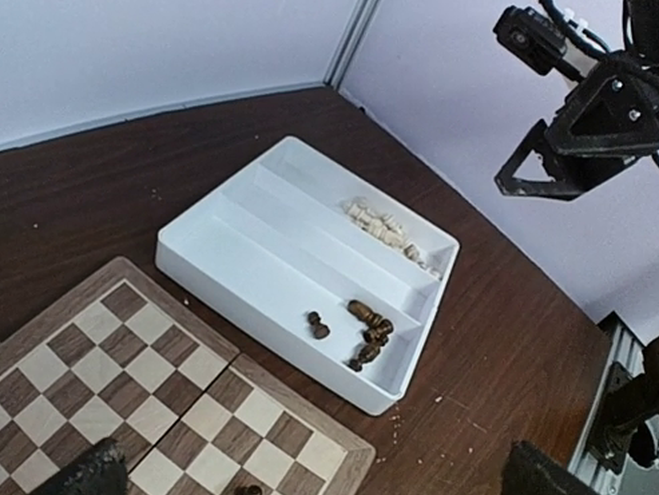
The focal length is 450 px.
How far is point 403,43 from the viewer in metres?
0.785

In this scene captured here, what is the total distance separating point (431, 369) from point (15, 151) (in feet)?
1.789

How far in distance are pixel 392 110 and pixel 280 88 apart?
225 mm

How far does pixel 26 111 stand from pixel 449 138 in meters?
0.690

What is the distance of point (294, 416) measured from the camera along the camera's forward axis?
0.348m

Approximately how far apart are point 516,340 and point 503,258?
0.522 ft

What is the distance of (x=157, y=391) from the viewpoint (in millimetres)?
316

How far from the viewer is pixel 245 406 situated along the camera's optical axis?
13.30 inches

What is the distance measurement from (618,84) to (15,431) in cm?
46.0

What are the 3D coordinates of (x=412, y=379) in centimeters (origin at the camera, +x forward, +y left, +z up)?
(45.1, -8.7, -13.7)

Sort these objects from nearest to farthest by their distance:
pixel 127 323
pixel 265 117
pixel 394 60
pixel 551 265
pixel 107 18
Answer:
pixel 127 323 < pixel 107 18 < pixel 265 117 < pixel 551 265 < pixel 394 60

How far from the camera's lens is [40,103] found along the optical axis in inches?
18.13

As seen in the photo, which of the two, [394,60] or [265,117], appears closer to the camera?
[265,117]

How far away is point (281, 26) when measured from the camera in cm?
68.6

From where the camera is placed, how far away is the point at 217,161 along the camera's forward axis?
0.566 m

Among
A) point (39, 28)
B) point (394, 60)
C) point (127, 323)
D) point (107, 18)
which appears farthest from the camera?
point (394, 60)

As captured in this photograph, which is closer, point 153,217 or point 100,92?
point 153,217

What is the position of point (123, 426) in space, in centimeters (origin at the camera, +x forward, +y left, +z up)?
(28.7, 14.8, -13.1)

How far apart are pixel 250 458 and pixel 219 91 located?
0.578 m

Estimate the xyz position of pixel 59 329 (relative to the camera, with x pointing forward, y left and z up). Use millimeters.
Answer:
(313, 216, -67)

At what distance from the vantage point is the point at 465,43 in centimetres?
70.9

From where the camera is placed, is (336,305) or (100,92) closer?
(336,305)

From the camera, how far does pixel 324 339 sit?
0.439 m
